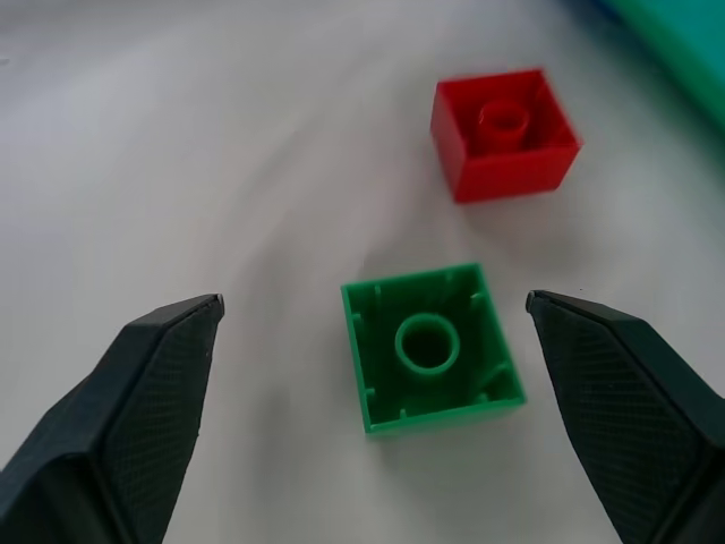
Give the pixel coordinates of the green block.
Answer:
(431, 347)

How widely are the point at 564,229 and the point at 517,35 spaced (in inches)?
3.71

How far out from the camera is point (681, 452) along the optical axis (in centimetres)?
6.0

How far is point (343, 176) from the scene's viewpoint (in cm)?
16.1

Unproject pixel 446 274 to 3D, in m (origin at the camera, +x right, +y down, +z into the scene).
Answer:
(0.023, 0.001, 0.112)

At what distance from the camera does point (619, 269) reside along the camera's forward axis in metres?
0.138

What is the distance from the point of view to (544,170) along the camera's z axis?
0.140 meters

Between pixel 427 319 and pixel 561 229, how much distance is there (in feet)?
0.208

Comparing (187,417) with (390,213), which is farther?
(390,213)

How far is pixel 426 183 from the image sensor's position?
156mm

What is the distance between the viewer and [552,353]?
9.4 centimetres

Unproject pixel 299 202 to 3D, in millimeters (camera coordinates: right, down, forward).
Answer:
(-20, -24, 157)

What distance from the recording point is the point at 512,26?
0.188 m

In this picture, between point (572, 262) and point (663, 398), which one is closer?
point (663, 398)

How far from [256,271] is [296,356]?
33 mm

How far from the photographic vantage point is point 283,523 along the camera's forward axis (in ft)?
0.364

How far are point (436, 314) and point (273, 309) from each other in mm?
51
